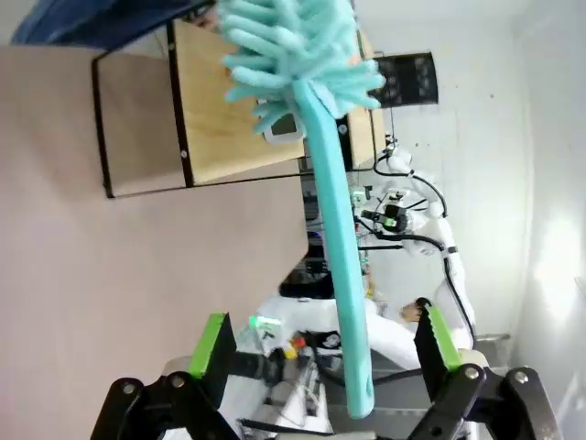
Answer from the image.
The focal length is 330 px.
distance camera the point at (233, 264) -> 73.5 centimeters.
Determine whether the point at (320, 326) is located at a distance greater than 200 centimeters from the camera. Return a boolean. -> False
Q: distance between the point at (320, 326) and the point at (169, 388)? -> 102.3 centimeters.
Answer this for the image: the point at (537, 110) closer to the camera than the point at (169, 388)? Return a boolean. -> False
